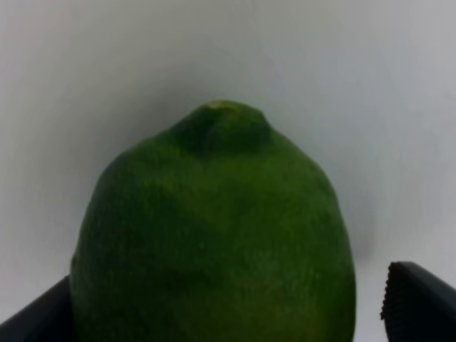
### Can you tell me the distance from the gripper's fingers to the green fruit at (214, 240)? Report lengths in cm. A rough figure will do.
5 centimetres

